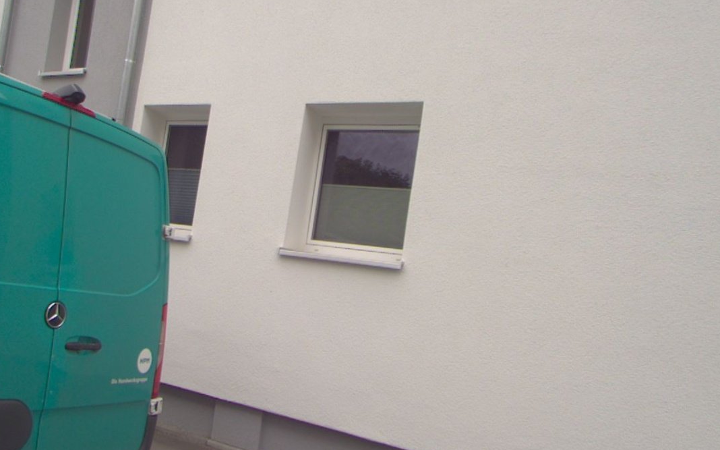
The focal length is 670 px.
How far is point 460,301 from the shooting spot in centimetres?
510

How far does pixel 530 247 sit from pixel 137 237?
280cm

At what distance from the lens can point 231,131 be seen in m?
6.22

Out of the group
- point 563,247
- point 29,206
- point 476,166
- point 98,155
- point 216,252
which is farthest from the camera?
point 216,252

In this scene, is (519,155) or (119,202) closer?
(119,202)

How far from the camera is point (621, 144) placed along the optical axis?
4.86 m

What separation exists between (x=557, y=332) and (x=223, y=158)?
329 centimetres

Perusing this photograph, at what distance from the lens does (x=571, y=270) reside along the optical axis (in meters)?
4.82

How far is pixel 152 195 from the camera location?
3.77 m

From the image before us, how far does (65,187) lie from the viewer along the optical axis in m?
3.16

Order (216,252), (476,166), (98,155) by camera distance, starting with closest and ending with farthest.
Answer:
(98,155) → (476,166) → (216,252)

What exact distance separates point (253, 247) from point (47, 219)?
293cm

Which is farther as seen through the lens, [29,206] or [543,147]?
[543,147]

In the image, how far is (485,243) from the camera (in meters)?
5.09

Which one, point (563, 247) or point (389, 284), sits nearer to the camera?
point (563, 247)

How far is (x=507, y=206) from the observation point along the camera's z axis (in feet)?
16.7

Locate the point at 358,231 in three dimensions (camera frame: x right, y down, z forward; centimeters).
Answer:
(-1, 5, 590)

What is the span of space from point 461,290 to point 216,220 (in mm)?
2392

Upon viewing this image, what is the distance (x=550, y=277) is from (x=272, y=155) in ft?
8.48

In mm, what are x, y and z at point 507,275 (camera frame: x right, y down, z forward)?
(1061, 359, 4990)

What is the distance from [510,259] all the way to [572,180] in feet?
2.19

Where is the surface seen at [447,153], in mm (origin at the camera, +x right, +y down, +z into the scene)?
(662, -523, 5337)

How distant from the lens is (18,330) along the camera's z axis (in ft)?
9.40
